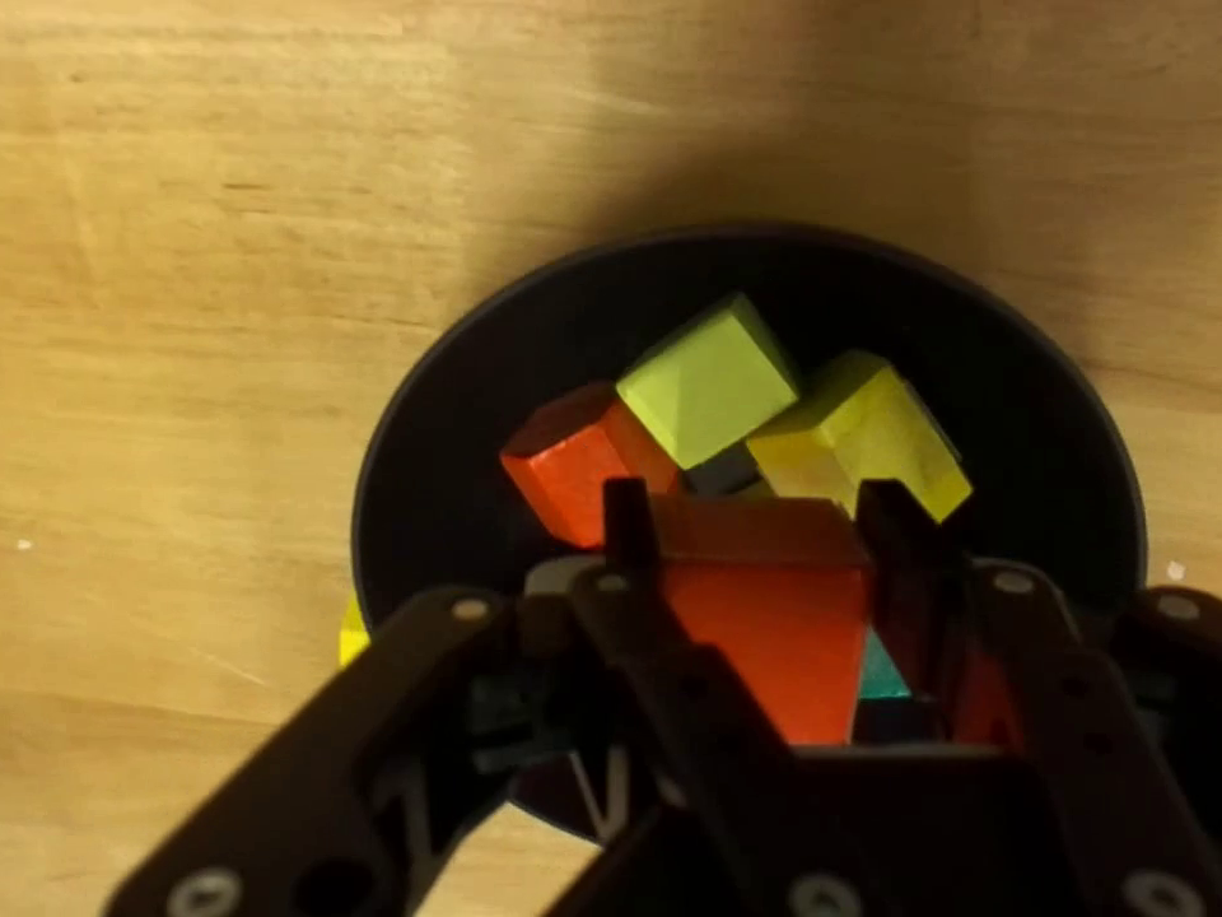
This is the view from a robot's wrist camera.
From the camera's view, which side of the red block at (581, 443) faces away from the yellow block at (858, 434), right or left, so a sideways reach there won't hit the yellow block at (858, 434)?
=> left
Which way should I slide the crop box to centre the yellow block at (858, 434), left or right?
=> right
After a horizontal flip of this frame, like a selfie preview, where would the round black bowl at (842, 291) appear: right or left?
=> left
